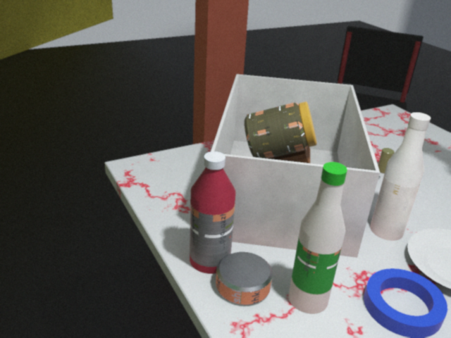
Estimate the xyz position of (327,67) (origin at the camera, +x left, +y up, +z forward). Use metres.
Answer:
(-1.048, 1.048, 4.693)

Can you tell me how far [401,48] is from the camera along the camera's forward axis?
2595 millimetres

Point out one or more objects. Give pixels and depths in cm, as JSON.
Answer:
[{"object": "jar", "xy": [280, 130], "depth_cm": 75.9}, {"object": "bottle", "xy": [211, 215], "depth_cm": 66.5}]

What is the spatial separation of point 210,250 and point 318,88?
19.73 inches

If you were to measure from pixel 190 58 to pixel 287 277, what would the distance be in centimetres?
422.8

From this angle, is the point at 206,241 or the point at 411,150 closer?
the point at 206,241

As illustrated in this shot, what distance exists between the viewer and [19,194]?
249.6cm

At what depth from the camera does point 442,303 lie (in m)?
0.665

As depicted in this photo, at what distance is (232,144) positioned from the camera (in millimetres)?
1072

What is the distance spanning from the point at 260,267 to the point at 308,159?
0.229 m

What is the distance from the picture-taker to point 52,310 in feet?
6.008

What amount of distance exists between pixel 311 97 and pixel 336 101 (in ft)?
0.189

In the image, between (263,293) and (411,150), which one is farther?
(411,150)

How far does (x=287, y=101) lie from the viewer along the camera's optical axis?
1.047 m

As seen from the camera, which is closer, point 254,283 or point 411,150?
point 254,283

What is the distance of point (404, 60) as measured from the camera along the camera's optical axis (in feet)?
8.594

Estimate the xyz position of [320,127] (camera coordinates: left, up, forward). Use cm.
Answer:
(-22.4, 9.7, 106.9)

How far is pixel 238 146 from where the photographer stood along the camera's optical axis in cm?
109.3
